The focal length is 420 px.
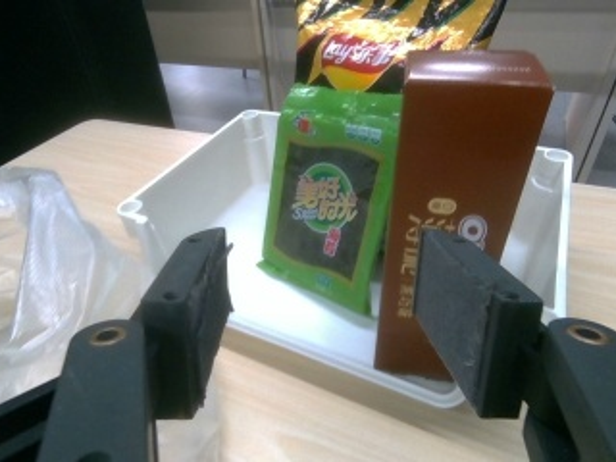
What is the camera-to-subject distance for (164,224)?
1.143 feet

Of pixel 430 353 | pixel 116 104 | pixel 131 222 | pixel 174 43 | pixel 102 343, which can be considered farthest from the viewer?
pixel 174 43

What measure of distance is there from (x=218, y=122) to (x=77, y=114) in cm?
80.7

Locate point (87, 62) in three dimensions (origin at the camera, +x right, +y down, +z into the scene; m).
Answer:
(-0.751, -0.574, 1.379)

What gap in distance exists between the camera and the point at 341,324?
31.0 centimetres

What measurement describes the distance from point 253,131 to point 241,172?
0.141 ft

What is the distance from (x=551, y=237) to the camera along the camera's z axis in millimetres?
274

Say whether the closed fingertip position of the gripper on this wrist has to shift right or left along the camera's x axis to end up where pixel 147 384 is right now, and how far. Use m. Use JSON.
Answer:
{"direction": "left", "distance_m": 0.025}

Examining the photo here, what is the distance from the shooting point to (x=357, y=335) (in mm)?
301

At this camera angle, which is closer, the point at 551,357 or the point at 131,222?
the point at 551,357

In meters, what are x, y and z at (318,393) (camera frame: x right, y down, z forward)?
(0.006, 0.104, 0.267)

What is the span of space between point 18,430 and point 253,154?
394 mm

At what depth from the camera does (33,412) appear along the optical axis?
62 millimetres

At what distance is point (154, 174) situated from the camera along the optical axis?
508mm

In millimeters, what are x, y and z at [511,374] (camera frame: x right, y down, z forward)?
(36, 26, 77)

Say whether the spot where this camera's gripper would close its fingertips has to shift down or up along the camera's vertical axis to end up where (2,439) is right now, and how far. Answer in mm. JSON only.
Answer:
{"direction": "down", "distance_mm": 24}

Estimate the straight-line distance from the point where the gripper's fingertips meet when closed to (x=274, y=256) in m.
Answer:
0.235

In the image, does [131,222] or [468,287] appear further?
[131,222]

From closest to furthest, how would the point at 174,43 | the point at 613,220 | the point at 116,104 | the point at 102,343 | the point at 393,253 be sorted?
the point at 102,343 → the point at 393,253 → the point at 613,220 → the point at 116,104 → the point at 174,43

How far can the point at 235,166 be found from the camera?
1.386ft

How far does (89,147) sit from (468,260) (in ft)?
2.025

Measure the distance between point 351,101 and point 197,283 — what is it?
241 millimetres

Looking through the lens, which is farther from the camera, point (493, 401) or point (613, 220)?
point (613, 220)

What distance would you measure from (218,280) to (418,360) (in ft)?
0.647

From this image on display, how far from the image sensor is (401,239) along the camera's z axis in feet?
0.681

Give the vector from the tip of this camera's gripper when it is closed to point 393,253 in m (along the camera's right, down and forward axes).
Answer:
(0.040, 0.004, 0.101)

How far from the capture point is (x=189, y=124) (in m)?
2.169
